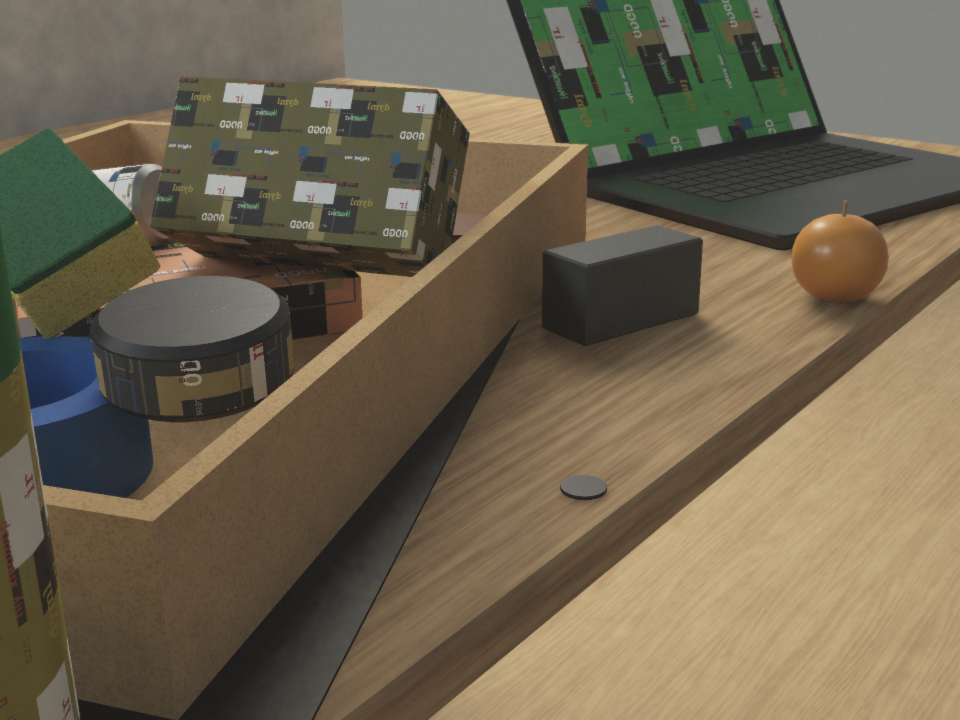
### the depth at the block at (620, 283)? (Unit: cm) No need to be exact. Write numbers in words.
Seventy-two centimetres

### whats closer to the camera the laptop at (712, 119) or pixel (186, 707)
Pixel (186, 707)

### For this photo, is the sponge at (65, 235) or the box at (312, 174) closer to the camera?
The sponge

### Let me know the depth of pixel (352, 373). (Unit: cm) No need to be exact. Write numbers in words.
Fifty-one centimetres

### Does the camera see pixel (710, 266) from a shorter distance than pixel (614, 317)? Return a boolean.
False

